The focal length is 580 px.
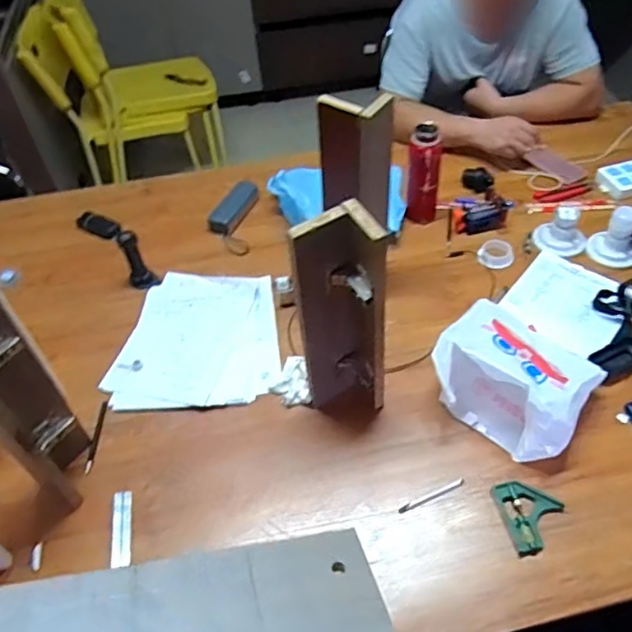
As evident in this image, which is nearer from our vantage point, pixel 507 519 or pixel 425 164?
pixel 507 519

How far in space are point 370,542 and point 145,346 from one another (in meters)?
0.547

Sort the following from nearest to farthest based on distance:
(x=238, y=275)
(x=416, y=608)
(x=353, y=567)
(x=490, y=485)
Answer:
1. (x=353, y=567)
2. (x=416, y=608)
3. (x=490, y=485)
4. (x=238, y=275)

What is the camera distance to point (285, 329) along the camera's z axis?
1124mm

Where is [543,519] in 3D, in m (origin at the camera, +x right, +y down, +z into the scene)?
(0.333, 0.298, 0.845)

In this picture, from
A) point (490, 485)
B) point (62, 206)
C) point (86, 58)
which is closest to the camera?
point (490, 485)

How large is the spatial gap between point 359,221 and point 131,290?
65.6cm

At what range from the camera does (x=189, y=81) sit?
7.633ft

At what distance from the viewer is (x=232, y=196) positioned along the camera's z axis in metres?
1.339

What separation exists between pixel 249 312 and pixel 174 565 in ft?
2.054

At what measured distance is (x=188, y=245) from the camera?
134.0 centimetres

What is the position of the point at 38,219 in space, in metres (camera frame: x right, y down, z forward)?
(-0.628, -0.219, 1.353)

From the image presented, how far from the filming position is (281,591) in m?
0.572

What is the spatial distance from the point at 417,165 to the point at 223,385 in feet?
1.961

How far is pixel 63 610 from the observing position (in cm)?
51.8

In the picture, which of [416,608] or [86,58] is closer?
[416,608]

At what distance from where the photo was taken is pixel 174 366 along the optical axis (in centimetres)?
107.7

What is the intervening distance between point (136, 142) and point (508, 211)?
156.4 centimetres

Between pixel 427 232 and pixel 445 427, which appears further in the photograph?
pixel 427 232

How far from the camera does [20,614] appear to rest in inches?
20.17

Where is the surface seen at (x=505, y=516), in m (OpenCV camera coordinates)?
(0.278, 0.294, 0.849)

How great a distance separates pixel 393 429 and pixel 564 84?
1089 millimetres

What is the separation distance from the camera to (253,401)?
102.4 centimetres
